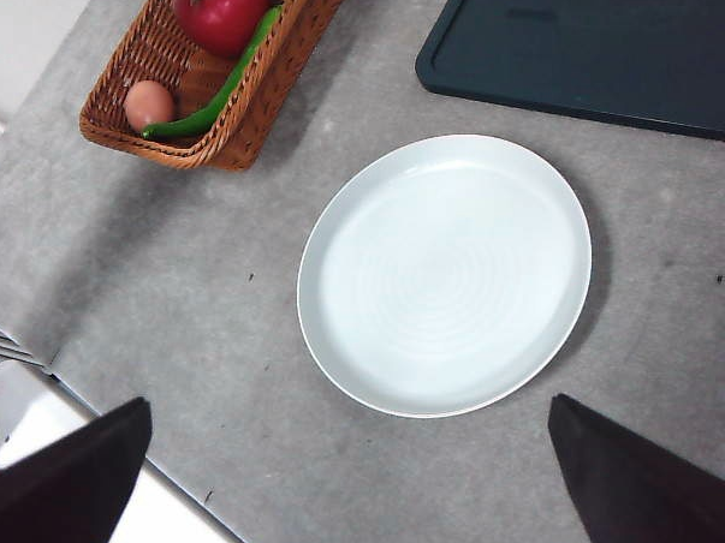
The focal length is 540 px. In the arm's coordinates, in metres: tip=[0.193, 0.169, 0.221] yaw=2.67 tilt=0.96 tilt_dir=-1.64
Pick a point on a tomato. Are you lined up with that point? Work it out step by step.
Tomato: at (219, 19)
Going straight down, the gripper lands at: (539, 499)
Offset right in the image ≈ -0.191 m
Offset up in the image ≈ 0.385 m
Image right, in the arm's axes = (cos(yaw), sin(yaw)) = (cos(2.67), sin(2.67)) = (-0.891, 0.454)
Image up, in the arm's axes = (-sin(yaw), cos(yaw)) = (-0.454, -0.891)
Move = offset right × image right + offset up × image up = -0.191 × (-0.891, 0.454) + 0.385 × (-0.454, -0.891) = (-0.005, -0.430) m
New position = tip + move = (0.193, 0.169) + (-0.005, -0.430) = (0.188, -0.261) m
Length of the move = √((-0.005)² + (-0.430)²) = 0.430 m
Lined up (within 0.02 m)? 0.430 ≥ 0.02, so no
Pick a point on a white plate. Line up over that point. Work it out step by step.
White plate: at (446, 272)
Going straight down, the gripper lands at: (539, 499)
Offset right in the image ≈ -0.033 m
Offset up in the image ≈ 0.133 m
Image right, in the arm's axes = (cos(yaw), sin(yaw)) = (cos(2.67), sin(2.67)) = (-0.891, 0.454)
Image up, in the arm's axes = (-sin(yaw), cos(yaw)) = (-0.454, -0.891)
Move = offset right × image right + offset up × image up = -0.033 × (-0.891, 0.454) + 0.133 × (-0.454, -0.891) = (-0.031, -0.133) m
New position = tip + move = (0.193, 0.169) + (-0.031, -0.133) = (0.162, 0.036) m
Length of the move = √((-0.031)² + (-0.133)²) = 0.137 m
Lined up before the move (within 0.02 m)? 0.137 ≥ 0.02, so no
